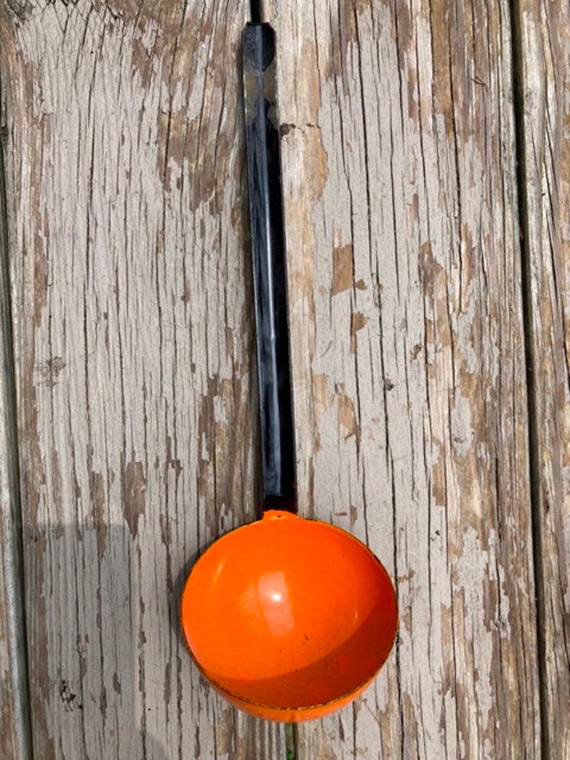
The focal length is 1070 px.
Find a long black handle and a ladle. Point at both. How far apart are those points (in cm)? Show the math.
Long black handle: pixel (270, 266), depth ~ 48.7 cm
Ladle: pixel (282, 565), depth ~ 50.2 cm
Difference in the image plane ~ 13.9 cm
Depth difference = 50.2 - 48.7 = 1.5 cm
Straight-line distance = sqrt(difference in the image plane**2 + depth difference**2) = sqrt(13.9**2 + 1.5**2) = 14.0 cm
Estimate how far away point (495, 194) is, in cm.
50.7
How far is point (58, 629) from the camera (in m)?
0.51
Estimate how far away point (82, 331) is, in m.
0.51
